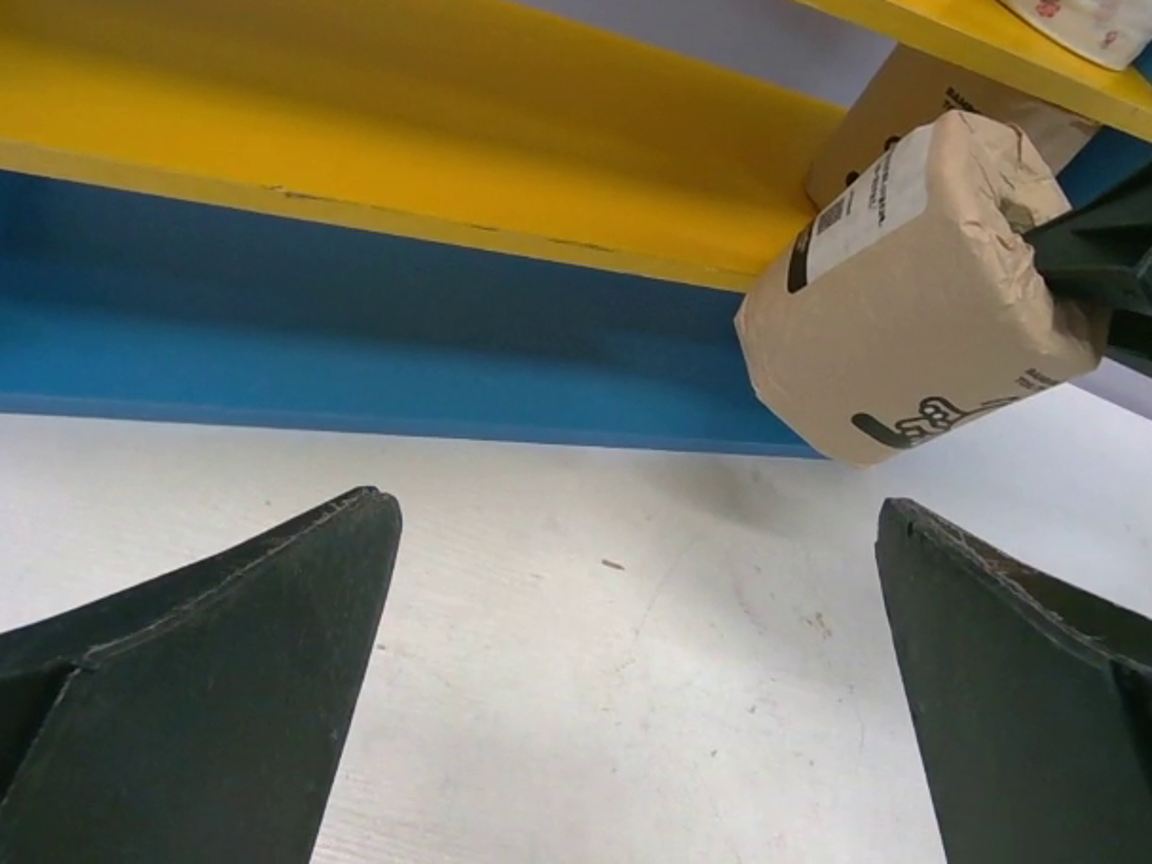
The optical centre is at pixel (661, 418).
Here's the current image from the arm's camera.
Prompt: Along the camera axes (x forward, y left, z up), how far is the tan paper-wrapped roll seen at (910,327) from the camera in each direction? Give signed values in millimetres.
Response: (300, -91, 33)

